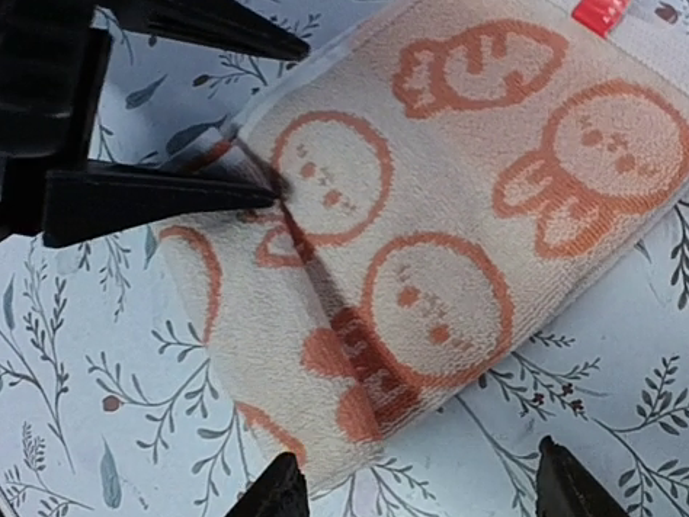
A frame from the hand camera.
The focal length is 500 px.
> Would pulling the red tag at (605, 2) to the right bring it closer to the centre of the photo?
no
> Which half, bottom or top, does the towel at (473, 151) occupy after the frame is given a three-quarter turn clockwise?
top
